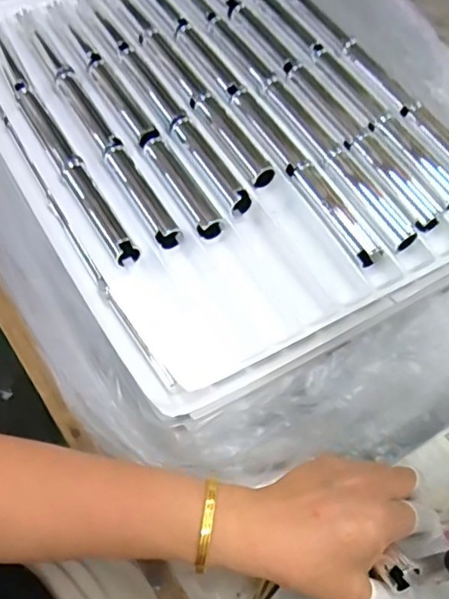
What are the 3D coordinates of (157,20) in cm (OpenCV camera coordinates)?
(-5.8, -24.0, 50.7)

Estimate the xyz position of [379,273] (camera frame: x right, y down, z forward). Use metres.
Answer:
(0.113, -0.017, 0.397)

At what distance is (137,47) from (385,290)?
30.6 centimetres

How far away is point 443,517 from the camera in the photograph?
0.356 m

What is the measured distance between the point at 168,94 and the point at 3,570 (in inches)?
16.07

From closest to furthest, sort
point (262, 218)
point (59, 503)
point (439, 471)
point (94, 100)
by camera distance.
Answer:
1. point (59, 503)
2. point (439, 471)
3. point (262, 218)
4. point (94, 100)

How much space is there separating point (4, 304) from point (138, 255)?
153mm

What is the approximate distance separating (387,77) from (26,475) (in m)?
0.453

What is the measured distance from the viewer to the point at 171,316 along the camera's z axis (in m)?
0.418

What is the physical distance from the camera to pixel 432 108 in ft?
1.592

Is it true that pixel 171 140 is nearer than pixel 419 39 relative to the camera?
Yes

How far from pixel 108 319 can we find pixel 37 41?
0.281 m

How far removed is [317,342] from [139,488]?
0.519ft

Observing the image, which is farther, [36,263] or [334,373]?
[36,263]

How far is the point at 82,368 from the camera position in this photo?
16.52 inches

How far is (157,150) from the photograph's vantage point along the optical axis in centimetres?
43.5

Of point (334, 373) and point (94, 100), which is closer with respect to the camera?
point (334, 373)

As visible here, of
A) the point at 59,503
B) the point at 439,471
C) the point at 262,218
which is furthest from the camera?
the point at 262,218

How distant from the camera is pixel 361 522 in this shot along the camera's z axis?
28.2 centimetres

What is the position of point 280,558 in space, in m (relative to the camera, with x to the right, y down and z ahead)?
(0.032, 0.146, 0.283)

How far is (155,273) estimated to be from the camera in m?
0.400

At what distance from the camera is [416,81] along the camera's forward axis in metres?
0.494

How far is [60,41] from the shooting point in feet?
1.651
